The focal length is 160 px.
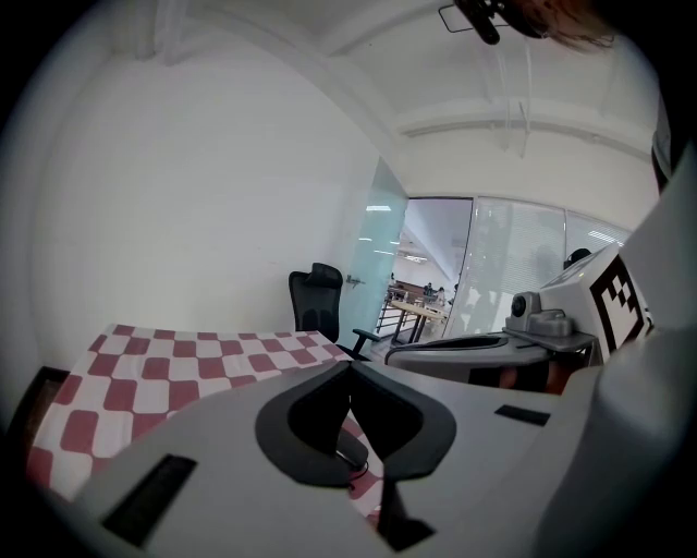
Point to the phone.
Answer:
[351,446]

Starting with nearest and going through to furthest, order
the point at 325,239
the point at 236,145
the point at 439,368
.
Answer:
1. the point at 439,368
2. the point at 236,145
3. the point at 325,239

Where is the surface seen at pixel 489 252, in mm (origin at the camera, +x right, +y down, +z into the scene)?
(1579, -313, 1487)

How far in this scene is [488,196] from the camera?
4.857 ft

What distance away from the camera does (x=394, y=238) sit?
2.104 m

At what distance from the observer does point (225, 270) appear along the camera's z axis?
87.8cm

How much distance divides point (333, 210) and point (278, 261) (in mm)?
641

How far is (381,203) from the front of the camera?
5.745 ft

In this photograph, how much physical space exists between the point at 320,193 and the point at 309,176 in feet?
0.530

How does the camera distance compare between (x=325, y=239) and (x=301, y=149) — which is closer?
(x=301, y=149)

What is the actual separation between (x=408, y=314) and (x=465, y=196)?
7.336 feet

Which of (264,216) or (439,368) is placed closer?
(439,368)

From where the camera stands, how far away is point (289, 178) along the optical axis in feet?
3.322

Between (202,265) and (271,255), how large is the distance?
45.0 centimetres

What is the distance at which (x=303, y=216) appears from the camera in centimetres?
117.8

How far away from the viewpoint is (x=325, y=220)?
4.341ft

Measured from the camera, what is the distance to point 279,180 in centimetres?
97.0

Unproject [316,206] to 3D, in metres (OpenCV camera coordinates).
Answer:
(-0.247, -0.586, 1.229)
